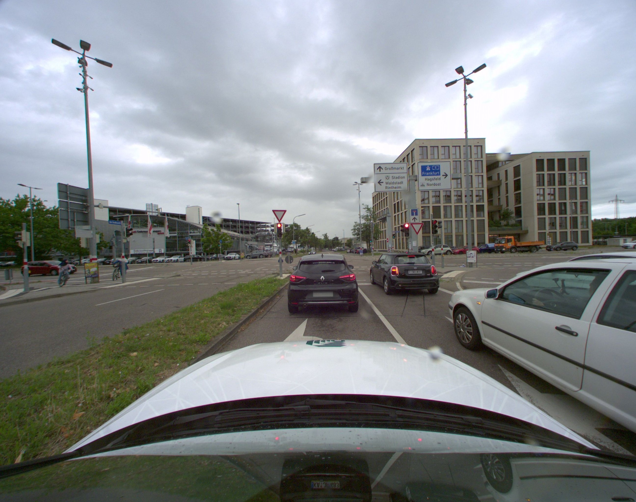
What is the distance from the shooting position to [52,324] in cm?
547

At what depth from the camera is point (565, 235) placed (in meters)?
57.7

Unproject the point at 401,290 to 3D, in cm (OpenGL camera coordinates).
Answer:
(290, -146, -872)

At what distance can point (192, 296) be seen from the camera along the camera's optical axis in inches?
334

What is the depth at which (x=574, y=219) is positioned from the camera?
189 ft

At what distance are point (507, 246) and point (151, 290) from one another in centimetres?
4504

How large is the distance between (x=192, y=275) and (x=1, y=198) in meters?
51.4

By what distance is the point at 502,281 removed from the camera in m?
2.99

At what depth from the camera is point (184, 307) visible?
6.25m

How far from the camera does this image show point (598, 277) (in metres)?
2.03

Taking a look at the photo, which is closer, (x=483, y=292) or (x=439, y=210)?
(x=483, y=292)

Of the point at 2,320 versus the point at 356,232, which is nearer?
the point at 2,320

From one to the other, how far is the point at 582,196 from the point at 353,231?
5626 cm

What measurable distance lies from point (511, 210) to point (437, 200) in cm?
2169

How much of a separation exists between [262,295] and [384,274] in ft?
13.2

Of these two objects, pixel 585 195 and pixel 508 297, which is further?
pixel 585 195

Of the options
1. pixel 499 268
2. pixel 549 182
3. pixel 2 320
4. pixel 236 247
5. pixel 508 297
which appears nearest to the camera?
pixel 508 297

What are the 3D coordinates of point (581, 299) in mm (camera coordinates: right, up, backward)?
(2256, -427, -2075)

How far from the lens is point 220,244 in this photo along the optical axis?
4068 centimetres

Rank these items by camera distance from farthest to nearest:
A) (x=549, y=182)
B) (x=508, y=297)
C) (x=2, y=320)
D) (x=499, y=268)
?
(x=549, y=182) > (x=499, y=268) > (x=2, y=320) > (x=508, y=297)

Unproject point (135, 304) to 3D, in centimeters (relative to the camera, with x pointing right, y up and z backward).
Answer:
(-580, -169, -737)

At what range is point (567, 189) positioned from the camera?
189 ft

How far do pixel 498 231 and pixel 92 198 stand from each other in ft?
237
